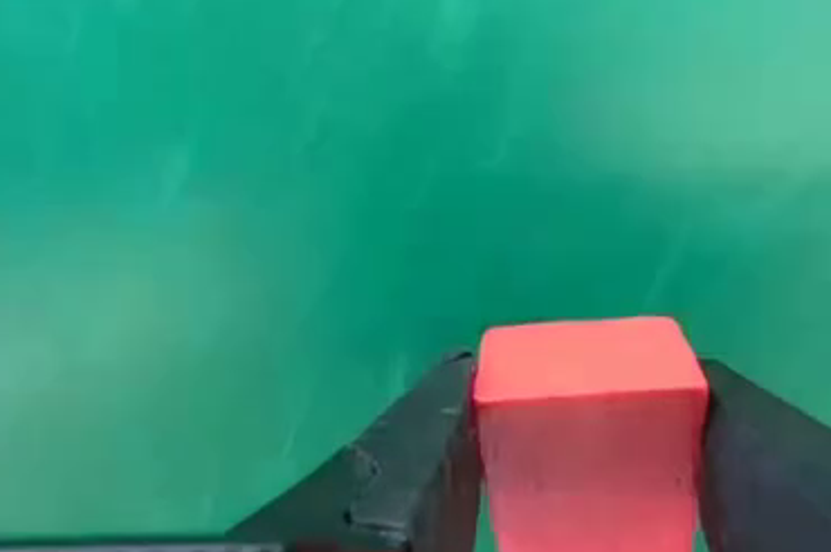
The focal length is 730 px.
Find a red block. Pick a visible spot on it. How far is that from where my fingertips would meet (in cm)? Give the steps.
Where the fingertips would meet: pixel (586, 387), depth ≈ 11.0 cm
Red block: pixel (589, 387), depth ≈ 9.1 cm
Forward = object depth - fingertip depth = 9.1 - 11.0 = -1.9 cm
Right of the fingertips ≈ -0.1 cm
Down from the fingertips ≈ -0.3 cm
Distance = √(forward² + right² + down²) = √((-1.9)² + (-0.1)² + (-0.3)²) = 1.9 cm
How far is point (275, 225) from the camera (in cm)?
13.6
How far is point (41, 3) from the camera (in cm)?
12.6
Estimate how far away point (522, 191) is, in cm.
13.6
